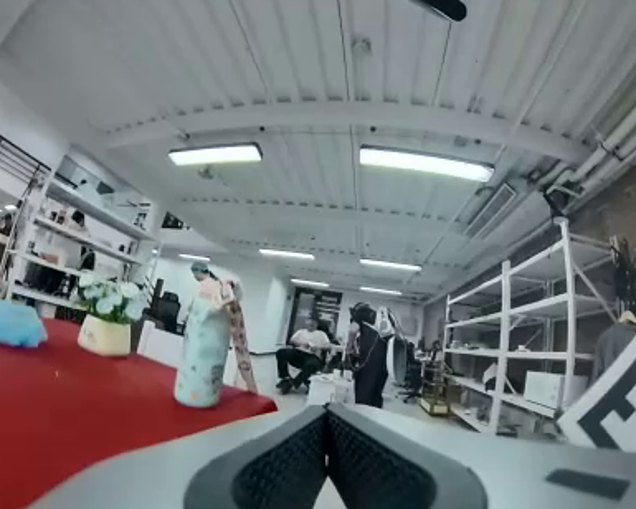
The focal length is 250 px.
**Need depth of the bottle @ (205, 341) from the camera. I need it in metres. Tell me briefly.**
Somewhere near 0.34 meters.

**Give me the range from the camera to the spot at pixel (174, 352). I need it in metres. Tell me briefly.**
Somewhere near 0.64 meters.

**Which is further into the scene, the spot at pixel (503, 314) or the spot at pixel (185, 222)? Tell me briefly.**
The spot at pixel (185, 222) is further.

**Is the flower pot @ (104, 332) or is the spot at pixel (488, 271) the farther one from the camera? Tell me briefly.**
The spot at pixel (488, 271) is the farther one.

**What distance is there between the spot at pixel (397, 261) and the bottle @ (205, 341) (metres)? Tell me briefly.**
Somewhere around 4.67 meters.

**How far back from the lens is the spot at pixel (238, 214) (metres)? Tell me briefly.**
Around 4.48 meters.

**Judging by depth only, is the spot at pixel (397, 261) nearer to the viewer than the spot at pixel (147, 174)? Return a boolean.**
False

